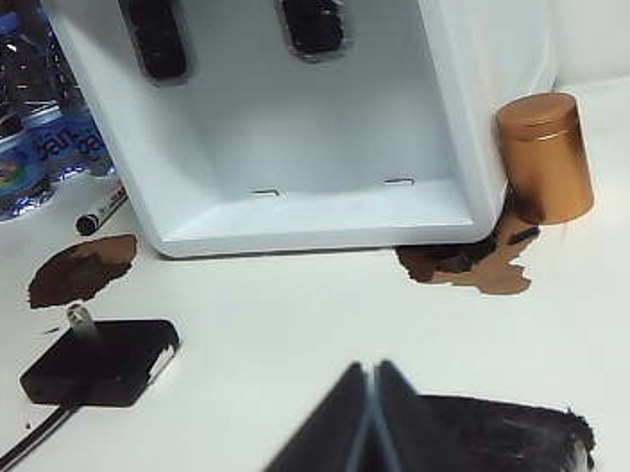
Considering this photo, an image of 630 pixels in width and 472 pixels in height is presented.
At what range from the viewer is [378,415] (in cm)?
9.0

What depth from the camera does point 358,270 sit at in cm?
47.3

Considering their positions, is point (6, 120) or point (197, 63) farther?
point (6, 120)

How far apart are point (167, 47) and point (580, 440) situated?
1.031 feet

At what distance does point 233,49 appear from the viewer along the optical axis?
0.496m

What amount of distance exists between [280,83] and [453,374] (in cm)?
22.3

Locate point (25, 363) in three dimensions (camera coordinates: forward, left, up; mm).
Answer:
(517, 176, -77)

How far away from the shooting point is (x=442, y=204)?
464 millimetres

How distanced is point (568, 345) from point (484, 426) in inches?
3.26

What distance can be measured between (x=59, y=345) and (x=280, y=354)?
13.7 cm

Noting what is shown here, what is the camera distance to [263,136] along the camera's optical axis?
53.7 centimetres

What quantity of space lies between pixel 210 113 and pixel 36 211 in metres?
0.290

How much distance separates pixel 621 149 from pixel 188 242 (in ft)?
0.949

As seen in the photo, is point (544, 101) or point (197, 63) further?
point (197, 63)

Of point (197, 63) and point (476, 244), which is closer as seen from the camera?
point (476, 244)

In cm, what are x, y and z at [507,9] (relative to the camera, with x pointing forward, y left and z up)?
(48.4, -11.7, 13.8)

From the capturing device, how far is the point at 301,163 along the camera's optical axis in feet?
1.764

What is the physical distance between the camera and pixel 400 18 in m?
0.436

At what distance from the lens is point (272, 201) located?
55.4cm

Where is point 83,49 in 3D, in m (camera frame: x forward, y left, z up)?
(0.497, 0.141, 0.114)

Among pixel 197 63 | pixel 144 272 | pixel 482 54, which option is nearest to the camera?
pixel 482 54

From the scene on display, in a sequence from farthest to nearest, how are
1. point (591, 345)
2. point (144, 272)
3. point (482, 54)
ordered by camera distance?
1. point (144, 272)
2. point (482, 54)
3. point (591, 345)

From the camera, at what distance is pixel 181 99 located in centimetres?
54.4
